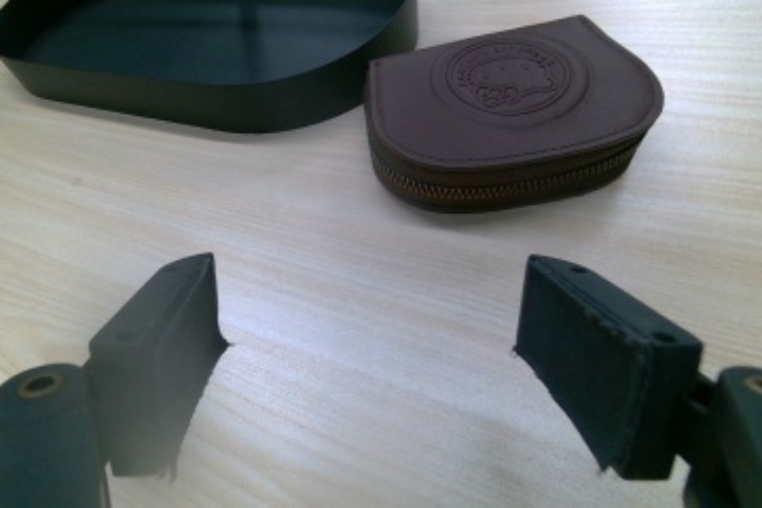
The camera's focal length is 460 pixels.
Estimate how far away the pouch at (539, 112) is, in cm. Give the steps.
Real size ≈ 10.8 cm
Edges: (372, 148), (662, 87)
Size in pixels = √((662 - 372)² + (148 - 87)²) = 296 px
Distance = focal length × real size / size in pixels = 460 × 10.8 / 296 = 16.8 cm
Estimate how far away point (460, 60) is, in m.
0.194
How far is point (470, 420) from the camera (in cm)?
13.8
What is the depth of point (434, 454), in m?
0.134
